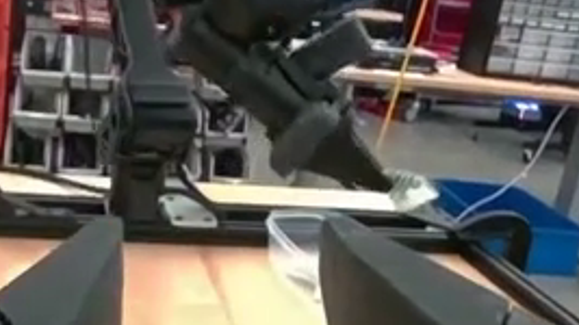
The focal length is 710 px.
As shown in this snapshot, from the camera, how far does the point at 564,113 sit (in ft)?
11.063

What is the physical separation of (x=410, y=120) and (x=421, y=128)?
186 millimetres

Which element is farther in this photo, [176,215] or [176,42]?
[176,215]

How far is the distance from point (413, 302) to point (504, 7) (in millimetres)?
2696

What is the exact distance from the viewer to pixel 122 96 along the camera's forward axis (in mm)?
659

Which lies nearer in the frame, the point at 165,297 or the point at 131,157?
the point at 165,297

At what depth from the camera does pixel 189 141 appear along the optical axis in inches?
27.16

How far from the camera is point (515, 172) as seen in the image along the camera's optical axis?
388.8cm

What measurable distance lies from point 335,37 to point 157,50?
20.5 cm

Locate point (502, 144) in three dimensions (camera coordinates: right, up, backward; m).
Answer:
(1.227, 0.118, -4.507)

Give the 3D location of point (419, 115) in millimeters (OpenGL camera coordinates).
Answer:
(827, 316, -4903)

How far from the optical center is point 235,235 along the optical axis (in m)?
0.734

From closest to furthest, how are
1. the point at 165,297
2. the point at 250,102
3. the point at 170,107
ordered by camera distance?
the point at 250,102 → the point at 165,297 → the point at 170,107

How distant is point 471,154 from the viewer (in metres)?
4.118

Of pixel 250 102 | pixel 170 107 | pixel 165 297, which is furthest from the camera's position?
pixel 170 107

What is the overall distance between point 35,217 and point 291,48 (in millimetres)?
304

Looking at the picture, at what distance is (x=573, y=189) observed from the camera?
313.3 cm

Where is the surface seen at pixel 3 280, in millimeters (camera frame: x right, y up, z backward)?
(-245, -103, -575)

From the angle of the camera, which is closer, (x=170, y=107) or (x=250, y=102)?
(x=250, y=102)

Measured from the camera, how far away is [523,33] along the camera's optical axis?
8.740 feet

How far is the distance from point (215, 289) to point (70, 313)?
58.4 cm

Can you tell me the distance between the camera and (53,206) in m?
0.697

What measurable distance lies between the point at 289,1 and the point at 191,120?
0.216 m
